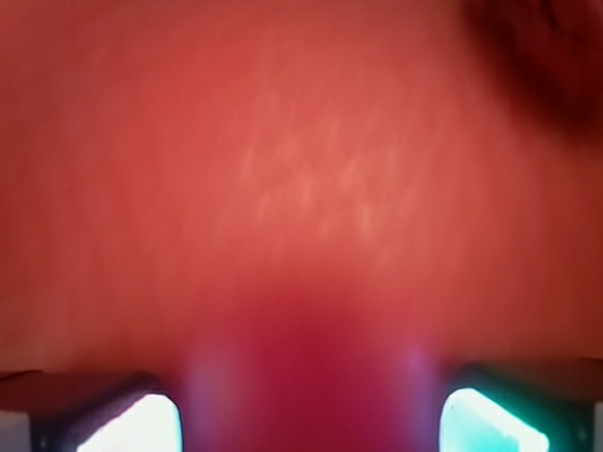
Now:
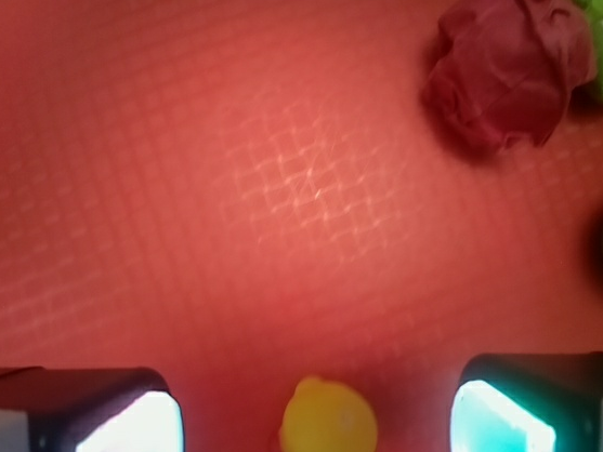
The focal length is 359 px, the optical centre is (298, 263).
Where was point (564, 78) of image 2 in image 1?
moved
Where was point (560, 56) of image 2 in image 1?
out of view
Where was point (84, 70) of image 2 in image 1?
out of view
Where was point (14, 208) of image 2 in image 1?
out of view
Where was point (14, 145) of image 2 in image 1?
out of view
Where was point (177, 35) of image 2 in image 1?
out of view
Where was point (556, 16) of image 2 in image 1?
out of view
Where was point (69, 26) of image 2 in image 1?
out of view
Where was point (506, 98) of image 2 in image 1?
out of view
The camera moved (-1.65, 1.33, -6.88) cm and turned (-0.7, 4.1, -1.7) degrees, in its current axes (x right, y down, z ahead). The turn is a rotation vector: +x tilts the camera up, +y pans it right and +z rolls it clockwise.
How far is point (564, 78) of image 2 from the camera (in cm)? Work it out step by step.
Same point in image 1: it moved, so can't triangulate
Estimated depth ≈ 9.9 cm
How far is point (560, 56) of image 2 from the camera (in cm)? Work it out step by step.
Same point in image 1: out of view, so can't triangulate
Estimated depth ≈ 9.6 cm
